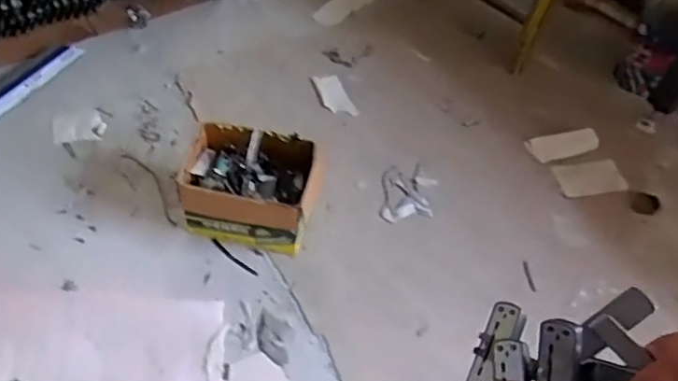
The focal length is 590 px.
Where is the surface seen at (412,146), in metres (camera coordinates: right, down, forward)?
(0.227, -0.143, 1.965)

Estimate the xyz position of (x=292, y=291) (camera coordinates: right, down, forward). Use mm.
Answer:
(-129, 274, 1607)

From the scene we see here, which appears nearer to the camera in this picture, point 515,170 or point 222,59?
point 515,170

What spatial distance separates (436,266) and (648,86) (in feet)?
3.252

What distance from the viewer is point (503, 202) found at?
1.863 m

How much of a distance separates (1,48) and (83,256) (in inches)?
41.97

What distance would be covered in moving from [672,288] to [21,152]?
1.937 m

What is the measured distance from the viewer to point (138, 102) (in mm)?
1996

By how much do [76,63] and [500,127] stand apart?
4.944 feet

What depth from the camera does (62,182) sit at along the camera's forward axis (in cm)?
178.0

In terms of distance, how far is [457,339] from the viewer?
160.3 centimetres

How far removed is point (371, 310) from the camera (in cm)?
162.0

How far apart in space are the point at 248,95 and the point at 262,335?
904mm

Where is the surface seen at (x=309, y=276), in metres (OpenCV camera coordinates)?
(-0.086, 0.239, 1.651)

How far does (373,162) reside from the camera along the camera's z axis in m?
1.930

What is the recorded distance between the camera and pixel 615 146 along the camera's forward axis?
200.2 cm

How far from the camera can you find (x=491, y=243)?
178.6cm

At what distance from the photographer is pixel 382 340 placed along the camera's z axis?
156.6cm

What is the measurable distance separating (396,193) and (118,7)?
4.386 ft

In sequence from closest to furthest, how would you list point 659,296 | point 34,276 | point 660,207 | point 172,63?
point 34,276 < point 659,296 < point 660,207 < point 172,63

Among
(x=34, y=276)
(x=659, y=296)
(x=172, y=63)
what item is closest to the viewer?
(x=34, y=276)

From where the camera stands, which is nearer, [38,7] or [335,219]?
[335,219]
